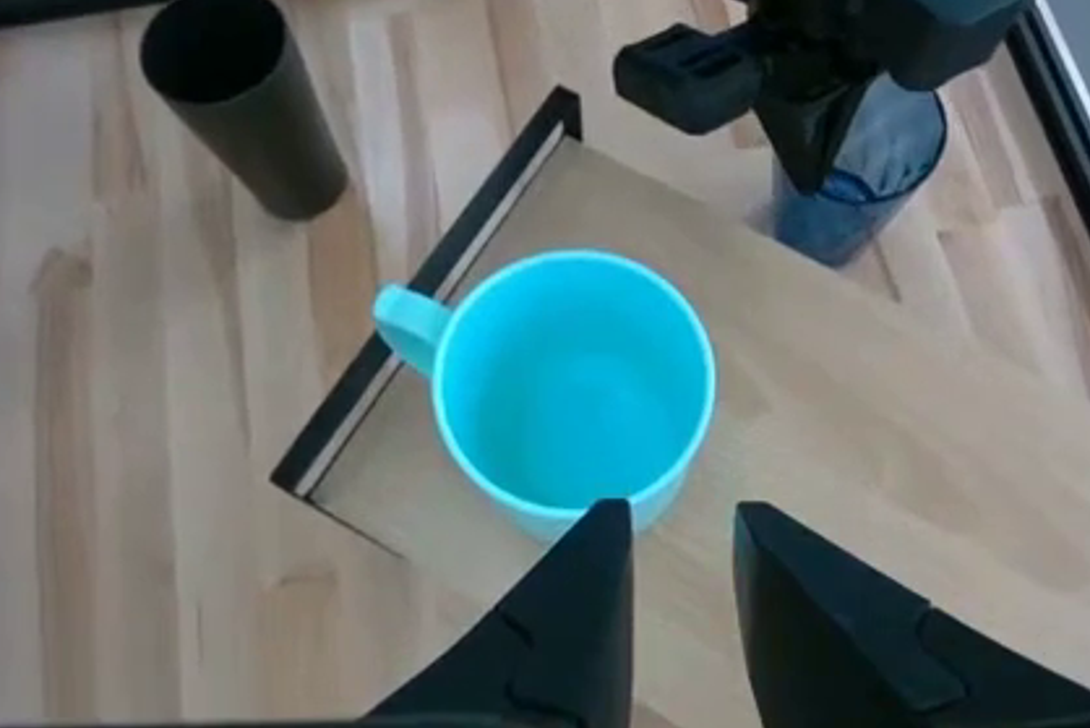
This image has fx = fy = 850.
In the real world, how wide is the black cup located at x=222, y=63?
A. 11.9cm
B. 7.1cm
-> B
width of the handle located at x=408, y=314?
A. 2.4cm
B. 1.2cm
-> A
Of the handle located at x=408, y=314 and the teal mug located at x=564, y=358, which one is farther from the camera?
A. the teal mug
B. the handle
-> A
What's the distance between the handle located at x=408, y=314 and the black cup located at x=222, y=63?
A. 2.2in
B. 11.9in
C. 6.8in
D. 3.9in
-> B
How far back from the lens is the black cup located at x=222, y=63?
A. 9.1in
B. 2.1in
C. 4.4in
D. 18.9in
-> D
